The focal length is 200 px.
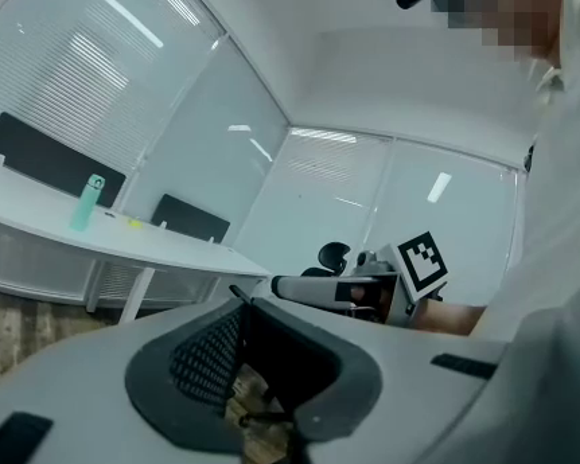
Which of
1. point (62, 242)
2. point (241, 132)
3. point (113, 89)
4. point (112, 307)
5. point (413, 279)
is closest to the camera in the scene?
point (413, 279)

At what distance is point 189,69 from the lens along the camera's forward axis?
103.0cm

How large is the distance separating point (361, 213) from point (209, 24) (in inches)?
78.71

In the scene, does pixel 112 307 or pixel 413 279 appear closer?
pixel 413 279

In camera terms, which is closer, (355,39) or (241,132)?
(241,132)

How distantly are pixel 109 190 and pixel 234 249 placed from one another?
140.4 centimetres

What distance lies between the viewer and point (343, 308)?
0.198 m

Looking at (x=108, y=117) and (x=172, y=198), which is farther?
(x=172, y=198)

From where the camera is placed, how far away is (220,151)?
1561 millimetres

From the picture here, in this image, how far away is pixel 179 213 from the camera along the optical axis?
1.423 meters

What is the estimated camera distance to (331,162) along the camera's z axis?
1.987m

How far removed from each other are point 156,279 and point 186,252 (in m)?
0.769

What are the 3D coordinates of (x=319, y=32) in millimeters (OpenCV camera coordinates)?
(571, -2795, 2130)

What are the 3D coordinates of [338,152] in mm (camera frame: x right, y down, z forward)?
(514, -795, 1987)

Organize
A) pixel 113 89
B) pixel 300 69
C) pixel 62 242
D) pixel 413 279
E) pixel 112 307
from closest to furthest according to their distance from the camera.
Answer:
pixel 413 279 < pixel 62 242 < pixel 113 89 < pixel 112 307 < pixel 300 69

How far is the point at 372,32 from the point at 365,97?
4.619ft

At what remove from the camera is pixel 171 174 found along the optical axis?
1.262 meters

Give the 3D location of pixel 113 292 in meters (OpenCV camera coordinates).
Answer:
(-1.308, 0.522, 1.192)

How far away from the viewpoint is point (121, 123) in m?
0.829

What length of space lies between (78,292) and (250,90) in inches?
86.86

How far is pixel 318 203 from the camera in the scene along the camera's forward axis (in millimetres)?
1944

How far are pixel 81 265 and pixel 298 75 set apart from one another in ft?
9.438

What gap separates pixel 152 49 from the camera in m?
0.762
